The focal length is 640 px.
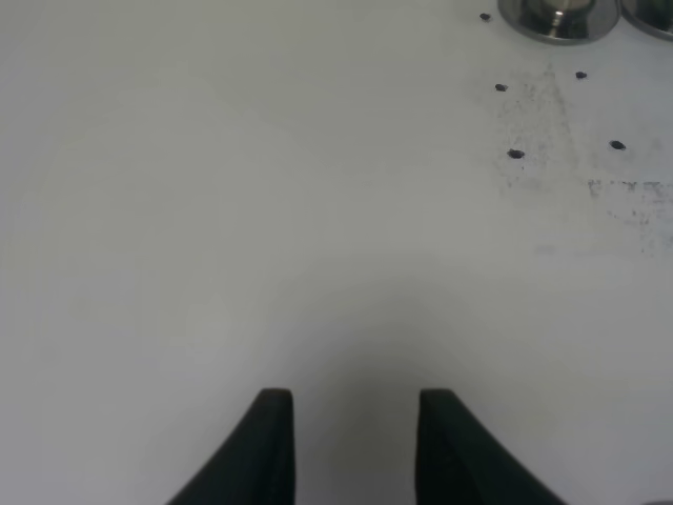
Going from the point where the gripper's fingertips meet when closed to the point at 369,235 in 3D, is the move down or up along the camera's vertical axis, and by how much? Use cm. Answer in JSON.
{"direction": "up", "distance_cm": 4.3}

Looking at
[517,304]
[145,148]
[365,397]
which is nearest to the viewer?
[365,397]

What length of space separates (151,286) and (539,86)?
0.948ft

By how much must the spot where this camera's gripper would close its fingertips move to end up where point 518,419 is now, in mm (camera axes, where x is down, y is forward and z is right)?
(49, 189, 83)

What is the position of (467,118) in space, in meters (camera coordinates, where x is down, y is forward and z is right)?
(-0.091, 0.423, 0.083)

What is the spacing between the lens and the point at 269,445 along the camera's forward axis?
97 mm

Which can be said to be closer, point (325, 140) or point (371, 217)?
point (371, 217)

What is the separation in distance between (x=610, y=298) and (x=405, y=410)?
133 mm

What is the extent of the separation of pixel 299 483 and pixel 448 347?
0.102m

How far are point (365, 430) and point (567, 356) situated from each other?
0.113m

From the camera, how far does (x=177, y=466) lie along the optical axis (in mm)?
295

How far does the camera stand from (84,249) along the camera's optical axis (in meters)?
0.357

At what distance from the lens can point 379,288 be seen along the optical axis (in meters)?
0.350

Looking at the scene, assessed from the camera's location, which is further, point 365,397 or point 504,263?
point 504,263

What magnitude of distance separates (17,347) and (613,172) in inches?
13.98

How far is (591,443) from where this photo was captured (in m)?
0.308

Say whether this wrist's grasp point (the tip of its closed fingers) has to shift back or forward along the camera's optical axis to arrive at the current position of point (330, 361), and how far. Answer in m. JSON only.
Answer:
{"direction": "forward", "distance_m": 0.202}

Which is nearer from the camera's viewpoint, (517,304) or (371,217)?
(517,304)

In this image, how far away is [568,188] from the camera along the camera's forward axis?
1.288 ft

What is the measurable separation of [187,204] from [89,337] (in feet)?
0.310

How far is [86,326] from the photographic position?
13.02 inches

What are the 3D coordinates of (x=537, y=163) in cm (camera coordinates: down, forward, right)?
(-5.8, 40.3, 12.3)

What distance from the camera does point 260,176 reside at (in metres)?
0.391

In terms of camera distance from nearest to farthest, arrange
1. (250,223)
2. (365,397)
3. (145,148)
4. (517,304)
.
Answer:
(365,397) < (517,304) < (250,223) < (145,148)

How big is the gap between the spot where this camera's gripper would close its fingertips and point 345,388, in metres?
0.198

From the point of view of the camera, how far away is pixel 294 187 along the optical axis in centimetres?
38.7

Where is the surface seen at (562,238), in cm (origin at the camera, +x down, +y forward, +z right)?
(-1.1, 37.2, 12.8)
